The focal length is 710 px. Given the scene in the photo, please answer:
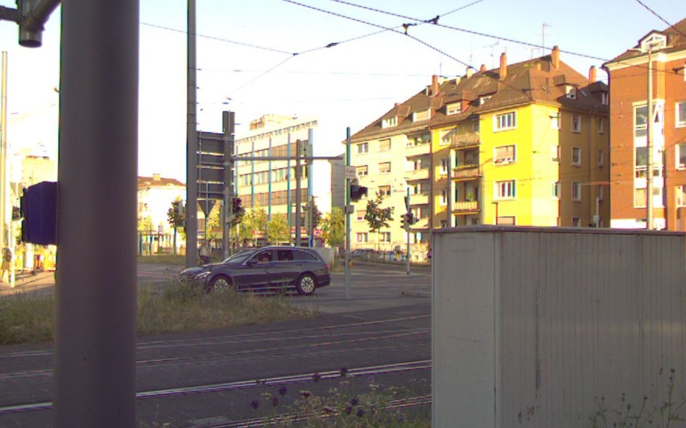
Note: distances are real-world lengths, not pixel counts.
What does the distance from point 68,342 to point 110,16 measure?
840 centimetres

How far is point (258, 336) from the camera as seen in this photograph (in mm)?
10708

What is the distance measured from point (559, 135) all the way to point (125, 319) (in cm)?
6688

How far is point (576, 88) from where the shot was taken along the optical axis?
252 ft

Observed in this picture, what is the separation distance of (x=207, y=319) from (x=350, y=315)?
2962 millimetres

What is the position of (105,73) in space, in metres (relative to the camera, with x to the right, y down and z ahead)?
(-0.74, -0.42, 2.13)

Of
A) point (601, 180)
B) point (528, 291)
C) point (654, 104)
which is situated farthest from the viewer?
point (601, 180)

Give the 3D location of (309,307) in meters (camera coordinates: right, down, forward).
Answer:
(-0.75, 1.90, 15.04)

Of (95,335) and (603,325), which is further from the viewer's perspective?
(95,335)

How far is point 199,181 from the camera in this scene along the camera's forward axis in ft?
96.8

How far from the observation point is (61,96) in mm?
2084

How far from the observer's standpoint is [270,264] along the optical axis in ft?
67.6

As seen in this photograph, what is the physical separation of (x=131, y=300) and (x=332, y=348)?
507 centimetres

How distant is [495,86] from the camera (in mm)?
74840

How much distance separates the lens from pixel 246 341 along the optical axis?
396 inches

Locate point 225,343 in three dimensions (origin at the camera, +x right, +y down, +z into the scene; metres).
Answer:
(-1.66, 1.74, 9.84)

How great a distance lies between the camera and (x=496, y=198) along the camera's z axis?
72561 mm

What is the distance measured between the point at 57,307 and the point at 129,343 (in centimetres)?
425

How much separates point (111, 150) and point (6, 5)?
1422 millimetres

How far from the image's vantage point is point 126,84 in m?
2.26

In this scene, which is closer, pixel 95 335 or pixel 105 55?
pixel 105 55

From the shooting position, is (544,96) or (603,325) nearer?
(603,325)

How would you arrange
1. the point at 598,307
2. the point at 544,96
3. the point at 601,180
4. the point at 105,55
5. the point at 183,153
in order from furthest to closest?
1. the point at 601,180
2. the point at 544,96
3. the point at 183,153
4. the point at 598,307
5. the point at 105,55
